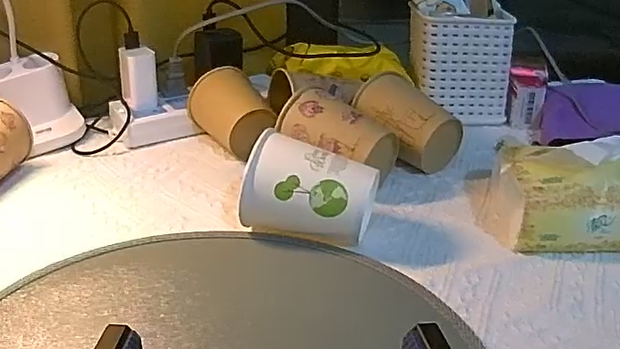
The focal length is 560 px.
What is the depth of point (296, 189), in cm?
36.0
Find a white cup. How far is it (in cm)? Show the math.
Location: (301, 189)
Endpoints: (244, 172), (369, 217)
Apparent size = √((369 - 244)² + (217 - 172)²) = 133 px
Real size ≈ 8.5 cm
Depth = focal length · real size / apparent size = 560 · 8.5 / 133 = 35.8 cm
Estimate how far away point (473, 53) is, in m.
0.52
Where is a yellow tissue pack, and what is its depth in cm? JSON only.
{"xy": [549, 201], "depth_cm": 34.2}
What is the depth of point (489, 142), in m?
0.52
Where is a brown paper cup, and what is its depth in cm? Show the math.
Location: (427, 131)
Endpoints: (361, 86), (451, 157)
Apparent size = √((451 - 361)² + (157 - 86)²) = 115 px
Real size ≈ 9.9 cm
Depth = focal length · real size / apparent size = 560 · 9.9 / 115 = 48.2 cm
